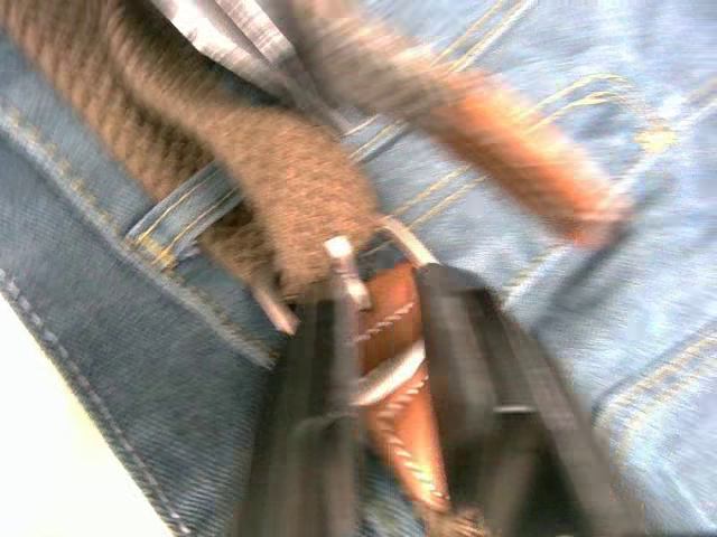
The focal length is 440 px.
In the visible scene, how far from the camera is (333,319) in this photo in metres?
0.075

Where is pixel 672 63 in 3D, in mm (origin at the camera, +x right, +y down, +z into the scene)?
(125, -81, 174)

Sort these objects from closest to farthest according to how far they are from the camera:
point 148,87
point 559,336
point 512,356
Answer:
point 512,356 < point 148,87 < point 559,336

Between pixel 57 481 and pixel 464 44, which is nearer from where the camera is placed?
pixel 57 481

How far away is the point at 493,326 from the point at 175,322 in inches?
3.06

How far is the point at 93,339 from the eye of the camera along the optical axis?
0.106 meters

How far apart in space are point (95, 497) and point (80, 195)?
7.2cm

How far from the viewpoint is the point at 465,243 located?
13.7 cm

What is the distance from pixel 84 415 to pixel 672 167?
20.5cm

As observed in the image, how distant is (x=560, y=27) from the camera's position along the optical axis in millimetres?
166

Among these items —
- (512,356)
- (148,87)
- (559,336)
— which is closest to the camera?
(512,356)

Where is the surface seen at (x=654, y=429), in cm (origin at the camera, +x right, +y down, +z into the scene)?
(9.3, 5.1, 13.7)

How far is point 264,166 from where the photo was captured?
8.9cm

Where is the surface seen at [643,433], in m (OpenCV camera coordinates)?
(0.088, 0.052, 0.136)

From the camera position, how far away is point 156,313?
10.9 centimetres

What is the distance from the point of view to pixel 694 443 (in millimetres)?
139

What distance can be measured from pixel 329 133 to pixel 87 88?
0.064 meters

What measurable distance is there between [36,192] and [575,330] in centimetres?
15.6

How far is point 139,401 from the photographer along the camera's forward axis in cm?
10.5

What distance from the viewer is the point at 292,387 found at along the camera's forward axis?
64mm

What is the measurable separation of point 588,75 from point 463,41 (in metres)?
0.050
